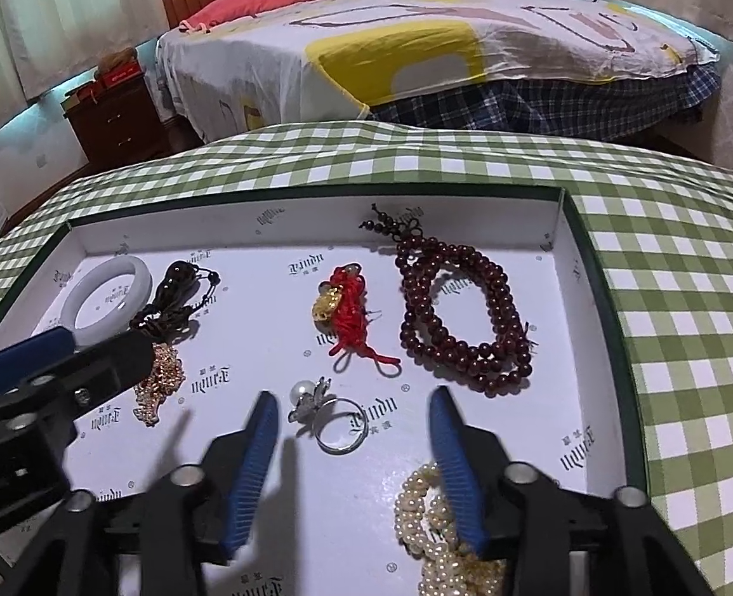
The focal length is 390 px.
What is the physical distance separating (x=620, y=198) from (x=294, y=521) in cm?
24.5

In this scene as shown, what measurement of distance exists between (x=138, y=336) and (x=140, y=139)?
81.81 inches

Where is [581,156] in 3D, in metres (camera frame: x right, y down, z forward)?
(0.184, -0.120, 0.279)

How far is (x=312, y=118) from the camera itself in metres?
0.371

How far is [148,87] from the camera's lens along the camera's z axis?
64.04 inches

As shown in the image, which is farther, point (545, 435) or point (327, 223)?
point (327, 223)

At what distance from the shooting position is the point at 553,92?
0.491 meters

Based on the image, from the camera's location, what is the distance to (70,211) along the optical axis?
31.2cm

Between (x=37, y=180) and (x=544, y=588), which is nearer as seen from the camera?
(x=544, y=588)

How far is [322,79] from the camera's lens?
340 mm

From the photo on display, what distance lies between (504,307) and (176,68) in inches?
60.35

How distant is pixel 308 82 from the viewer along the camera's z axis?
1.123 ft

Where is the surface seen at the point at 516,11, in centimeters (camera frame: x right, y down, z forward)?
(29.5, -55.1, 55.6)

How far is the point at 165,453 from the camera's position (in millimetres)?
133

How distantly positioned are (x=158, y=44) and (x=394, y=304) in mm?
2259

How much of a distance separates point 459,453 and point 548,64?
588 millimetres

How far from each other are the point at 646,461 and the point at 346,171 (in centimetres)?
22.3

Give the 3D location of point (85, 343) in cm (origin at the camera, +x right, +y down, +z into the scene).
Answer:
(-15.8, 2.5, 17.7)

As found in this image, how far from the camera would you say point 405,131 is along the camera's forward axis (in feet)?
1.142

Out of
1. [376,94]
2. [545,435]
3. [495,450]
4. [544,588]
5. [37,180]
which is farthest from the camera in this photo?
[37,180]

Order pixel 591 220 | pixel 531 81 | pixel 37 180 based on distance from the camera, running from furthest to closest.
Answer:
pixel 37 180 > pixel 531 81 > pixel 591 220

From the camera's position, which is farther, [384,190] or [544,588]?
[384,190]

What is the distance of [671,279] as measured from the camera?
160 millimetres
